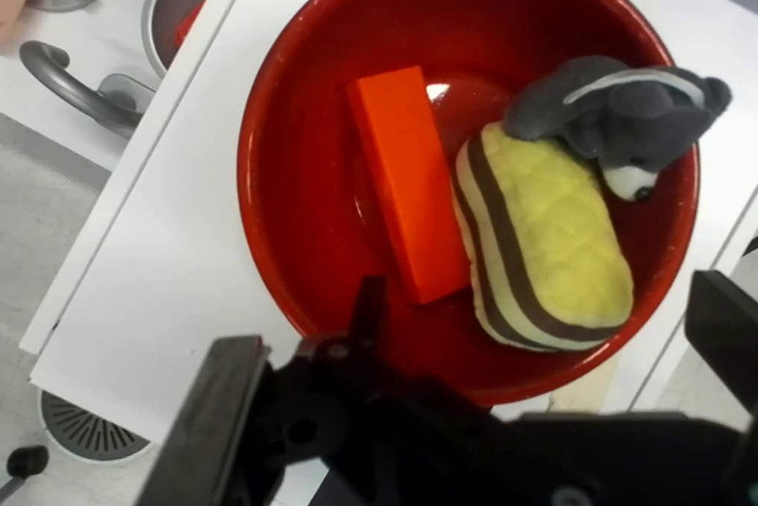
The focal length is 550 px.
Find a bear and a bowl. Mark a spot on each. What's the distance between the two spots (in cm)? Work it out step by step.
Bear: pixel (618, 116), depth: about 17.2 cm
Bowl: pixel (292, 213), depth: about 20.8 cm
Gap across the image: about 11.5 cm
Depth gap = 20.8 - 17.2 = 3.6 cm
Straight-line distance = sqrt(gap across the image^2 + depth gap^2) = sqrt(11.5^2 + 3.6^2) = 12.1 cm
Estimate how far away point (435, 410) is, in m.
0.09
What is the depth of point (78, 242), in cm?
23.1
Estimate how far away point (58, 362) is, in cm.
23.5
